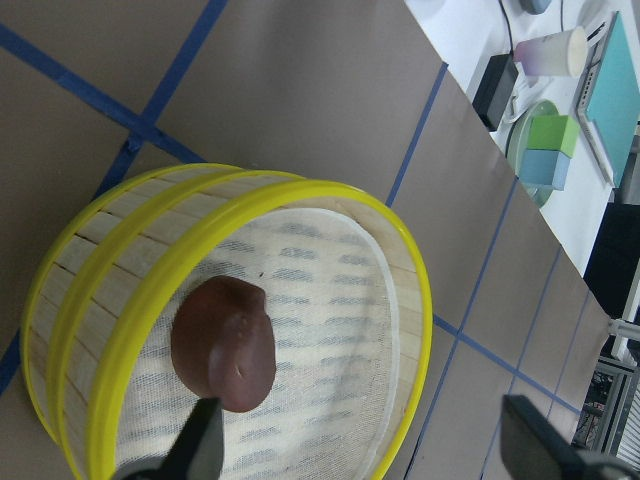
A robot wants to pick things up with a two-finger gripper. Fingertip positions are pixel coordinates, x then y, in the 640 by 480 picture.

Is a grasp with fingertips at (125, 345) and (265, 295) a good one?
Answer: No

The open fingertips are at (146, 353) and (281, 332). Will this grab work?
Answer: Yes

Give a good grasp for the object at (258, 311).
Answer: [[156, 357], [275, 327]]

